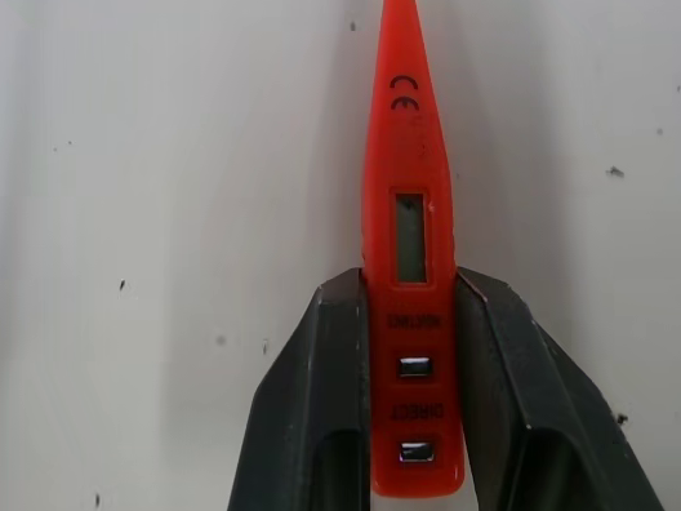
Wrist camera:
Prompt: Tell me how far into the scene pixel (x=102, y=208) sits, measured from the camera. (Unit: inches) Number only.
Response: 4.3

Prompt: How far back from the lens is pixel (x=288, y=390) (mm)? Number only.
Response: 67

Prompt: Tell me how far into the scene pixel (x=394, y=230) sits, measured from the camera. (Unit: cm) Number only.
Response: 8.8

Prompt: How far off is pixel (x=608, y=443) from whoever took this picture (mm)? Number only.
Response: 59

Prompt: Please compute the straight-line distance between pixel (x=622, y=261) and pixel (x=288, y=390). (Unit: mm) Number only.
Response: 73

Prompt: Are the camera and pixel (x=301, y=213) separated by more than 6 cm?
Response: Yes

